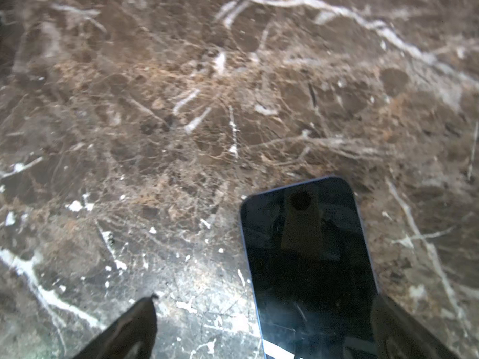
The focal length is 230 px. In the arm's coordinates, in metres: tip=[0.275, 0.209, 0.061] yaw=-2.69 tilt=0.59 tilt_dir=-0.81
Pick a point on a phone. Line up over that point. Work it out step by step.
Phone: at (312, 277)
Spot straight below the gripper: (277, 272)
Error right in the image ~ 0.022 m
Error up in the image ~ -0.003 m
Image right, in the arm's axes = (cos(yaw), sin(yaw)) = (cos(-2.69), sin(-2.69)) = (-0.900, -0.436)
Image up, in the arm's axes = (-sin(yaw), cos(yaw)) = (0.436, -0.900)
Move = error right * image right + error up * image up = 0.022 * (-0.900, -0.436) + (-0.003) * (0.436, -0.900) = (-0.021, -0.007) m
New position = tip + move = (0.275, 0.209) + (-0.021, -0.007) = (0.254, 0.202) m
Distance to move = sqrt((-0.021)**2 + (-0.007)**2) = 0.022 m
Lined up before the move (within 0.02 m)? 0.022 >= 0.02, so no
